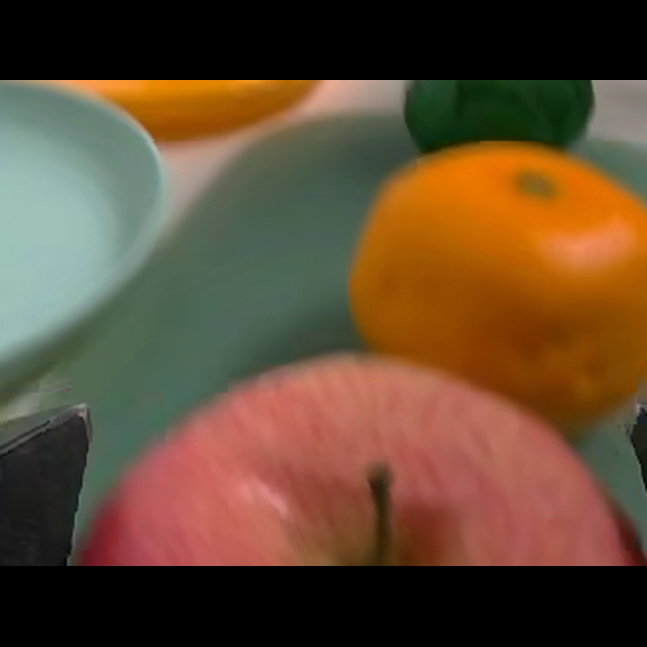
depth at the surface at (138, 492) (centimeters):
8.5
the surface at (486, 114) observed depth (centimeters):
26.3
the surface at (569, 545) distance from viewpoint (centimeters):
8.0
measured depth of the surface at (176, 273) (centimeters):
23.3
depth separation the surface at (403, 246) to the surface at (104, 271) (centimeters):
6.3
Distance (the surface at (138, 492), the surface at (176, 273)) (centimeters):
15.3
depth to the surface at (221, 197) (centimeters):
27.2
